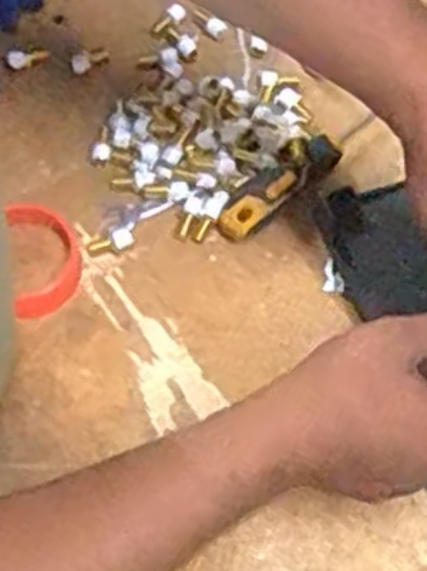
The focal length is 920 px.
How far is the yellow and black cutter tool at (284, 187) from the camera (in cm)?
59.9
